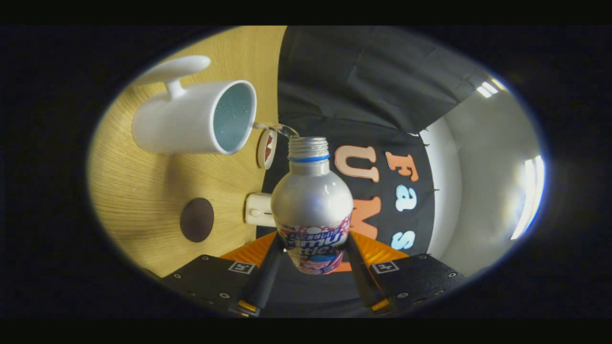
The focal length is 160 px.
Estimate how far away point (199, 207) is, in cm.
20.9
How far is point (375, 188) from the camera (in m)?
0.90
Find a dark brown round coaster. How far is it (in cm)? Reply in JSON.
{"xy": [198, 213], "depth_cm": 20.5}
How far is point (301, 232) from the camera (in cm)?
10.3
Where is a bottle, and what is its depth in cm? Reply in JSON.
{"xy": [311, 203], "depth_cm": 9.8}
